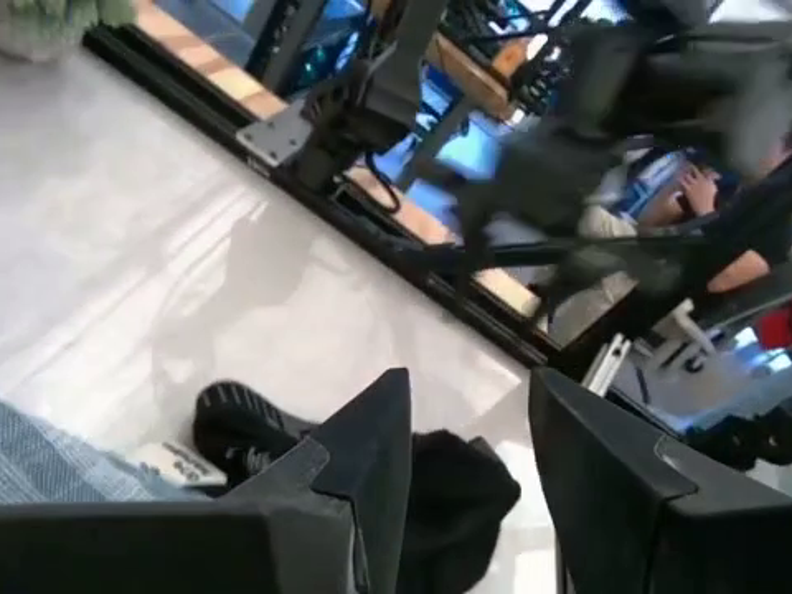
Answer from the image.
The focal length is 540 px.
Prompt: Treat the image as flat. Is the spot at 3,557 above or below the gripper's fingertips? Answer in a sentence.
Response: In the image, the spot at 3,557 is below the gripper's fingertips.

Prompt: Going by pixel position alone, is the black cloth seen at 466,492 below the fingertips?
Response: Yes.

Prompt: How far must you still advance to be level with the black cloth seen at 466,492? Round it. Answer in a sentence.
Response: The remaining forward travel before the fingers are even with the black cloth seen at 466,492 is 20 cm.

